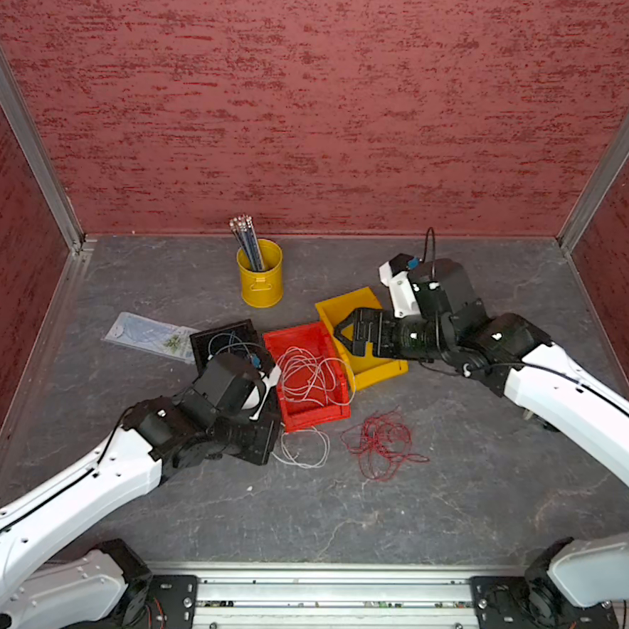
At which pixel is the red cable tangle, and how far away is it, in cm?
(379, 444), 92.0 cm
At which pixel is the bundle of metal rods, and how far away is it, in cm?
(242, 225), 100.8 cm
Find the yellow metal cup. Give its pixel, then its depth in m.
(258, 290), 1.061 m
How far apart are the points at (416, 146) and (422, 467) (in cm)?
63.2
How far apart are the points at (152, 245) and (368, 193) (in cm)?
52.1
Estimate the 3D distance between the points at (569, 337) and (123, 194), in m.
1.02
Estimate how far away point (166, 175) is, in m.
1.14
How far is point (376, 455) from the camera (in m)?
0.90
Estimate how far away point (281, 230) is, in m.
1.26
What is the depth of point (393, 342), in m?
0.70
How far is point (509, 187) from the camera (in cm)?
116.2
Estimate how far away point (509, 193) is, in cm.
117.5
